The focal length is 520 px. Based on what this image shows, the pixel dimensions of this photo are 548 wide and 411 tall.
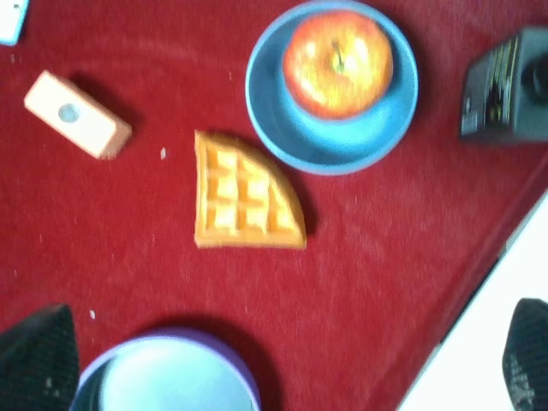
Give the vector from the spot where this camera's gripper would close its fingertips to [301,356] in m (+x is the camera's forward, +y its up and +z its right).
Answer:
(0.288, -0.087, 0.015)

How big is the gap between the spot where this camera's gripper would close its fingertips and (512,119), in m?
0.239

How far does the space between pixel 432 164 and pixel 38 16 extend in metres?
0.322

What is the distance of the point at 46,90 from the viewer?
36.9 centimetres

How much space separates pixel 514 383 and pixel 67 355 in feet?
0.330

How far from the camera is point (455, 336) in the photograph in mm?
409

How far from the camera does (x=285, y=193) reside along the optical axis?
374 millimetres

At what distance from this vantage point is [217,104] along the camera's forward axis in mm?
399

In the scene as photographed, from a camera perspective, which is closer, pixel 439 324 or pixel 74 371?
pixel 74 371

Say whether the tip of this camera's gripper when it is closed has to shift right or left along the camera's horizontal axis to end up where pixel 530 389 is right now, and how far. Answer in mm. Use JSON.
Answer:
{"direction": "right", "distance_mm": 51}

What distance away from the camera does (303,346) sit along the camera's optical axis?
0.411 metres

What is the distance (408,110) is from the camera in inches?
13.57

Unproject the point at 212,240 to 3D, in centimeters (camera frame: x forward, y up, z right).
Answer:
(38.1, -2.3, -4.8)

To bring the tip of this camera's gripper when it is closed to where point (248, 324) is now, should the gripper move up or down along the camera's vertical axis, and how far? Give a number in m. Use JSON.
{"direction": "down", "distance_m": 0.061}

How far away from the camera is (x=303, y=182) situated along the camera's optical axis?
1.321 feet

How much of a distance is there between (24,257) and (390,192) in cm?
29.0

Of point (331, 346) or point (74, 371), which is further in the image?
point (331, 346)

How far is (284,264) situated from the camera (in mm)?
407

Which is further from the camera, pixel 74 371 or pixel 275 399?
pixel 275 399

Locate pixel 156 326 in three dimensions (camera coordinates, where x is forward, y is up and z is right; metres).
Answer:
(0.412, -0.093, -0.097)

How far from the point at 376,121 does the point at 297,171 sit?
7.0 cm

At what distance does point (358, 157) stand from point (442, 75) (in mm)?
97

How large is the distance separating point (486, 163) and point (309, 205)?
0.455ft

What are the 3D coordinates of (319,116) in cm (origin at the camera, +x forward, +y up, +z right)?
(34.3, 6.1, 2.7)

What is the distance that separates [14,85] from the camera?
0.402m
